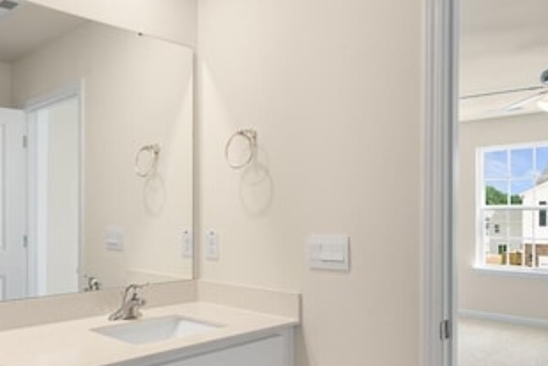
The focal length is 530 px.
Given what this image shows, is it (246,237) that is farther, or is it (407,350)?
(246,237)

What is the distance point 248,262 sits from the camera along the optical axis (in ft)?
7.45

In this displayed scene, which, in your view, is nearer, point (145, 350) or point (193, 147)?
point (145, 350)

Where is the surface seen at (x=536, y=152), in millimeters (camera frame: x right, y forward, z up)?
(2985, 6941, 323)

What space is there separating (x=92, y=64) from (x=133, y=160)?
17.7 inches

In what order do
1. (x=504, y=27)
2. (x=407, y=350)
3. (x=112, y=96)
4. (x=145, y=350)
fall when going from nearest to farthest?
(x=145, y=350) → (x=407, y=350) → (x=112, y=96) → (x=504, y=27)

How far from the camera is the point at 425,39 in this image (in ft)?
6.02

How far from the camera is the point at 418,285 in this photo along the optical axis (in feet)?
5.92

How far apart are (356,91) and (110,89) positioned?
99 centimetres

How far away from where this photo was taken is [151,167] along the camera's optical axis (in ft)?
7.68

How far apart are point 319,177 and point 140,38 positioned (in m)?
0.99

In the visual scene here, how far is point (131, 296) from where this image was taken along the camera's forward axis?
2054 mm

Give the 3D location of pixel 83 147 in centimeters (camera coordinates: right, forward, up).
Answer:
(-79, 210, 15)

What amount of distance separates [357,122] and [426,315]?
27.4 inches

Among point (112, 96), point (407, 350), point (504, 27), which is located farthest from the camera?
point (504, 27)

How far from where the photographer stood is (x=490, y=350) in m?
5.45

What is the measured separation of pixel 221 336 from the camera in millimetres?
1737

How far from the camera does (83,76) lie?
6.76 feet

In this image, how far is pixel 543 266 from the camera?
269 inches

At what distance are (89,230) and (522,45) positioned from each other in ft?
11.9

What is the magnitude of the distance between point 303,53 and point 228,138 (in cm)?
48

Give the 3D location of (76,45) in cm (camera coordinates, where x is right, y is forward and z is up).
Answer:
(-79, 202, 55)

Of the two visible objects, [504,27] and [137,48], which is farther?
[504,27]
